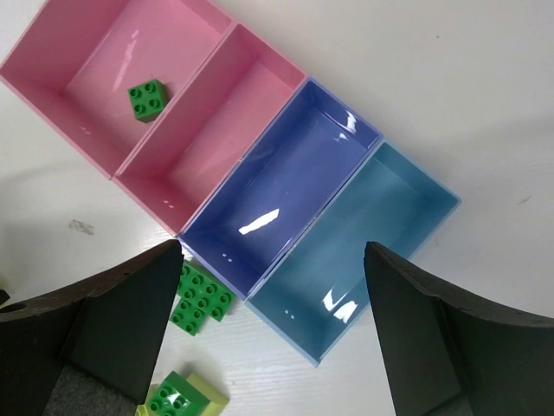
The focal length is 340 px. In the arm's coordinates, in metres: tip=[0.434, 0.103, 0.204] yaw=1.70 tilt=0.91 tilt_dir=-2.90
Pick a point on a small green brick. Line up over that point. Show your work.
Small green brick: pixel (149, 95)
Going straight down, the gripper lands at: (301, 235)
Offset right in the picture ≈ -0.152 m
Offset up in the picture ≈ 0.132 m
Picture right, in the arm's axes = (cos(yaw), sin(yaw)) = (cos(1.70), sin(1.70)) = (-0.129, 0.992)
Picture up, in the arm's axes = (-sin(yaw), cos(yaw)) = (-0.992, -0.129)
Move = offset right * picture right + offset up * picture up = -0.152 * (-0.129, 0.992) + 0.132 * (-0.992, -0.129) = (-0.111, -0.168) m
Target = tip + move = (0.434, 0.103) + (-0.111, -0.168) = (0.323, -0.065) m
Distance to move = sqrt((-0.111)^2 + (-0.168)^2) = 0.201 m
Lined up before moving (within 0.02 m)? 0.201 >= 0.02, so no
